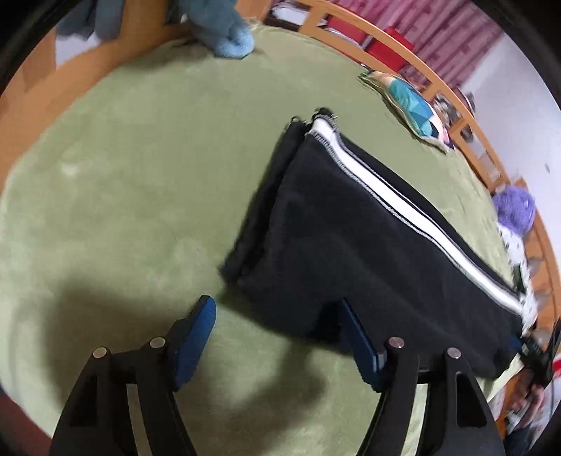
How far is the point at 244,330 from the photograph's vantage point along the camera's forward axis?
0.12 m

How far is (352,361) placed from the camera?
0.13 m

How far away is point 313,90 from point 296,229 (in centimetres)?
34.3

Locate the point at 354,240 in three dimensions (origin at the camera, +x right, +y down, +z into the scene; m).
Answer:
(0.060, -0.003, 0.159)

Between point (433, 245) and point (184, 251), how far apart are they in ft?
0.86

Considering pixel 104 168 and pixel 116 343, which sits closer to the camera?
pixel 116 343

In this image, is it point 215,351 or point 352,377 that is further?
point 352,377

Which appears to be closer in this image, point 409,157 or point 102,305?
point 102,305

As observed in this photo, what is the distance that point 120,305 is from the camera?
0.299ft

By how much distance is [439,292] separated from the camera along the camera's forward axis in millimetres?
183

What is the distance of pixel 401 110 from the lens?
474mm

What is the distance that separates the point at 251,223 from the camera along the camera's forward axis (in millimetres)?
140

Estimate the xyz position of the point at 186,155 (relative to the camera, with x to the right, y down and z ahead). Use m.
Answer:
(-0.074, -0.072, 0.153)

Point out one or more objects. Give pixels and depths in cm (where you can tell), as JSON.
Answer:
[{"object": "light blue plush", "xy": [228, 35]}, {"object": "green bed cover", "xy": [140, 175], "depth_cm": 12.9}]

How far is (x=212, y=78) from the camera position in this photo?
228 mm

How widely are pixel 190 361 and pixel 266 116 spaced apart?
25.0cm

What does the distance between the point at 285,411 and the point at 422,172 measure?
0.47 m

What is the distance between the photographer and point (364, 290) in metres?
0.14
